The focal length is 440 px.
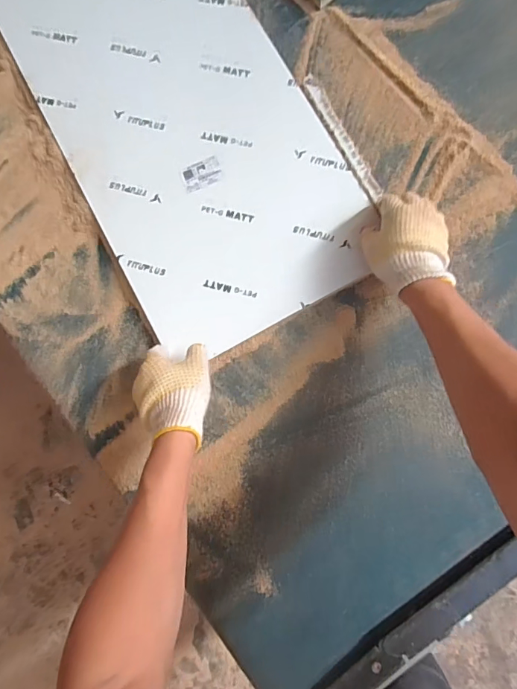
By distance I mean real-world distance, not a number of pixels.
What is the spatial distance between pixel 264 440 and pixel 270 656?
286 millimetres

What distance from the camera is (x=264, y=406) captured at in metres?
0.612

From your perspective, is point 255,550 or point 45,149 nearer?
point 255,550

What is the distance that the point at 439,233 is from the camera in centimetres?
54.6

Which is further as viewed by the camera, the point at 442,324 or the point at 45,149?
the point at 45,149

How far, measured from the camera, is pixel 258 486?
597 mm

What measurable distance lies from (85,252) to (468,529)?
2.165 feet

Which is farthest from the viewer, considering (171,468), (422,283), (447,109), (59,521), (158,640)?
(59,521)

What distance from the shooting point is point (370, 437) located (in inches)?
23.27

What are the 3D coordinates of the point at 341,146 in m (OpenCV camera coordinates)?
(0.116, -0.275, 0.634)

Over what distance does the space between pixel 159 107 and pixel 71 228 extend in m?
0.223

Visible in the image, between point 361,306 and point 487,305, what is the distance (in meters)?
0.166

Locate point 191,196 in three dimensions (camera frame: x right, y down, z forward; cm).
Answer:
(-9.7, -21.2, 64.7)

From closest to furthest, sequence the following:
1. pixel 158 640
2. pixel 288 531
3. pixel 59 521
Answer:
pixel 158 640 → pixel 288 531 → pixel 59 521

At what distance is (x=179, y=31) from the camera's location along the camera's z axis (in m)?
0.682

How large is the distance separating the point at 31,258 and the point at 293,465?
1.628 feet

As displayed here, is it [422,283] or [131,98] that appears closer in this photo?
[422,283]

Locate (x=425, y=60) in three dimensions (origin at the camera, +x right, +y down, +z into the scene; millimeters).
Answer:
(240, -406, 658)

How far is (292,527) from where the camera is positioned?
1.916 ft

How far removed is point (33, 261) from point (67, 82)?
0.905ft

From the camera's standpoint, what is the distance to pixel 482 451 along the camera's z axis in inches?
16.16

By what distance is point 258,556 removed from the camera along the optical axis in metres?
0.584

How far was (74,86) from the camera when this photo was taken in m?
0.681
